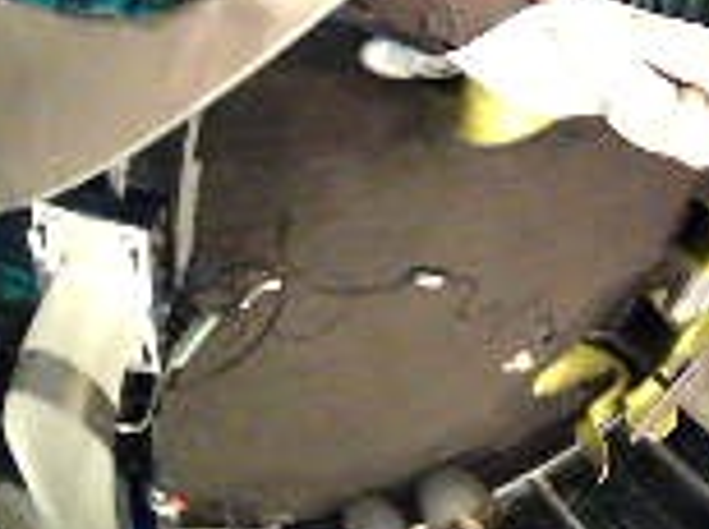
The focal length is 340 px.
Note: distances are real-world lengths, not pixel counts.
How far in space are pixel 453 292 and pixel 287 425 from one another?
3.563 ft

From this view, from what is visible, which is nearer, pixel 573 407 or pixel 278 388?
pixel 278 388

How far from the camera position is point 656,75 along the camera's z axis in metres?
0.307

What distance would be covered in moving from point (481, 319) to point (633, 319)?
1.697 metres

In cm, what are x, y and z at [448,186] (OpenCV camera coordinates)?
(31.9, -26.5, 115.6)

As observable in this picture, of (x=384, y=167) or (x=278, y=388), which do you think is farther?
(x=278, y=388)

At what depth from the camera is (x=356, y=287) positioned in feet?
4.391

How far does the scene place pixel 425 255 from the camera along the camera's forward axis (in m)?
1.317

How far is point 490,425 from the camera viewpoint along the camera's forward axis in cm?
241.7

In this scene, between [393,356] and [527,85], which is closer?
[527,85]

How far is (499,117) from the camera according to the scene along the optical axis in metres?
0.558

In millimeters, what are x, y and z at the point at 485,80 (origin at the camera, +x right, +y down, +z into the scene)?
(196, -288, 466)

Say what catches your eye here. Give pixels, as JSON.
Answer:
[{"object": "table", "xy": [62, 66]}]

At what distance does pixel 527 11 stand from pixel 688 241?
2589 millimetres

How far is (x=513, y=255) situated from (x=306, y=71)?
112.5cm

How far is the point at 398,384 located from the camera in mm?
1772

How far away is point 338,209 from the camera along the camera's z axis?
113.0 cm

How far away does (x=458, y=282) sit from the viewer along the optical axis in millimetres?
1442
